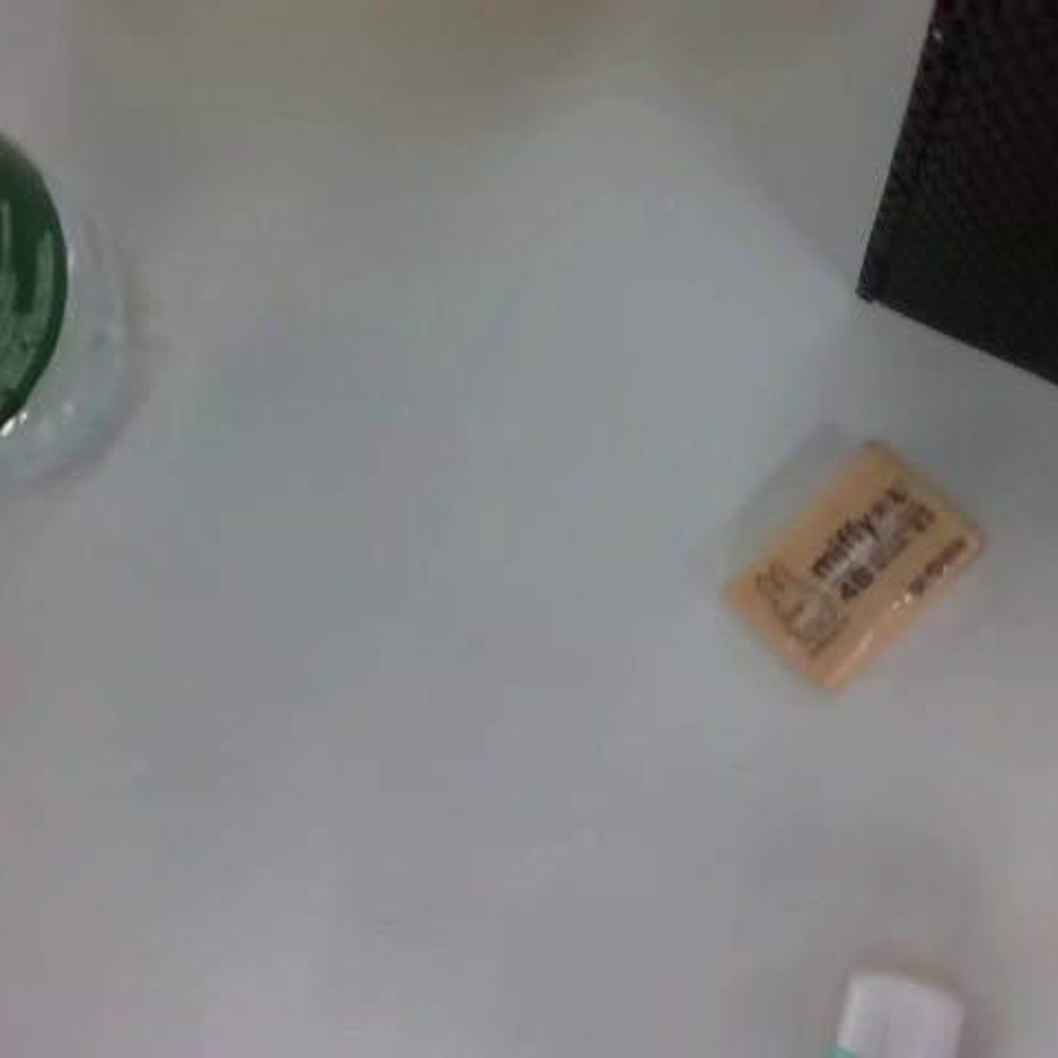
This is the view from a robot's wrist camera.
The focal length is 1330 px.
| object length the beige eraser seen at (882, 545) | 3.2 centimetres |
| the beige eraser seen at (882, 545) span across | 2.2 centimetres |
